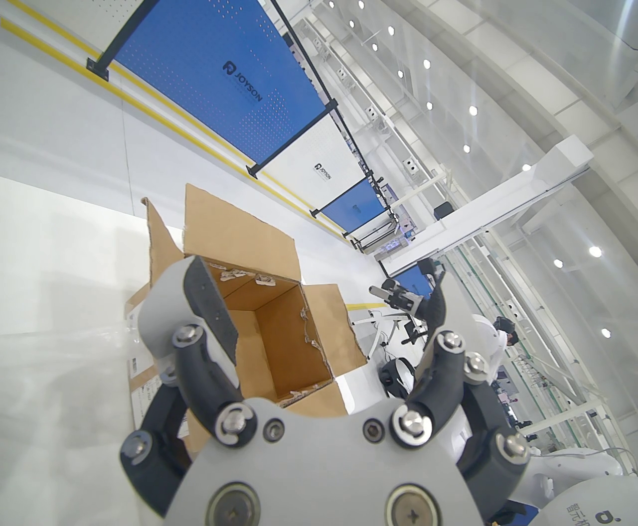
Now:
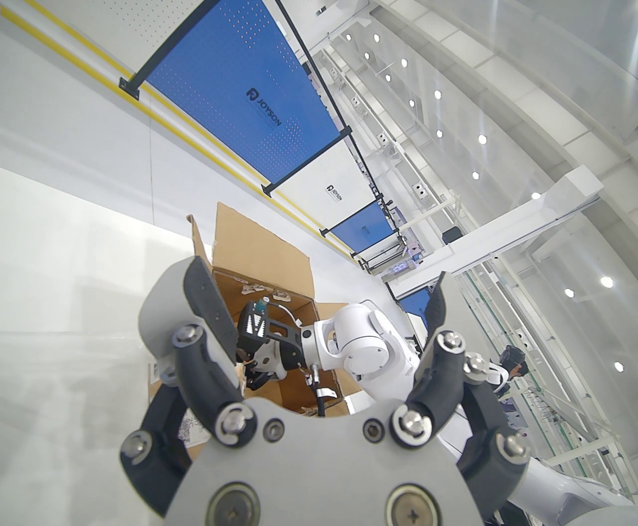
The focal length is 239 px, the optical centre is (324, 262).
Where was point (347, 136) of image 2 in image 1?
[333, 110]
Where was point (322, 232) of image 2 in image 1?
[312, 213]
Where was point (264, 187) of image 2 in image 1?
[249, 168]
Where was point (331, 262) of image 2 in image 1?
[322, 243]
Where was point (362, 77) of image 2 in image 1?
[347, 47]
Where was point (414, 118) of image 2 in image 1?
[403, 90]
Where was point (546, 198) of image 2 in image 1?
[536, 170]
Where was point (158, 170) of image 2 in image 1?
[134, 154]
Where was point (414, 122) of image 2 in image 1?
[404, 94]
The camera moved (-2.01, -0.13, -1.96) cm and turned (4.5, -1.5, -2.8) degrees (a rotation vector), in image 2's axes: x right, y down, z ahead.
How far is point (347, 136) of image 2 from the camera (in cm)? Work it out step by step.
Match in image 1: (333, 110)
Lens distortion: small
With the camera's turn undone = (333, 110) rotated by (-4.5, 1.5, 2.8) degrees = (345, 136)
Disparity in x = 345 − 347 = -2 px, too small to triangulate
Depth ≈ 249.9 cm
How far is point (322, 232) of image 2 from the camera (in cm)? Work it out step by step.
Match in image 1: (312, 213)
Lens distortion: small
With the camera's turn undone = (312, 213) rotated by (-4.5, 1.5, 2.8) degrees = (320, 232)
Disparity in x = 320 − 322 = -2 px, too small to triangulate
Depth ≈ 387.8 cm
